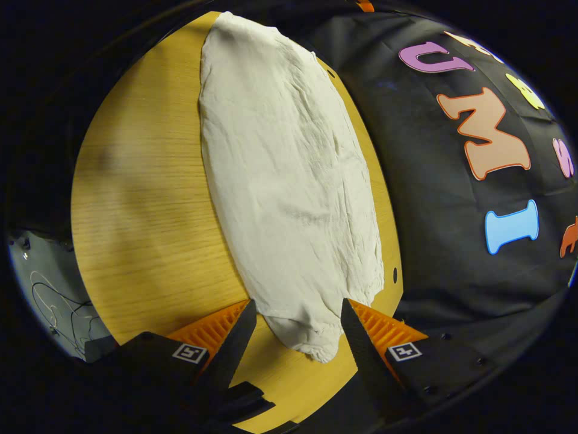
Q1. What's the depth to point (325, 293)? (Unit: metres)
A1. Maybe 0.201m.

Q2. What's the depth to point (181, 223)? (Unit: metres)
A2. Maybe 0.123m.

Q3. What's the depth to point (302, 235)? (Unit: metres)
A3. Maybe 0.199m.

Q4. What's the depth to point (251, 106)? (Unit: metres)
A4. Maybe 0.184m.

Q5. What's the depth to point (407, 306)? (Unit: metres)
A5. Maybe 0.580m.

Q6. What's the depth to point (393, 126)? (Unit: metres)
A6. Maybe 0.634m.

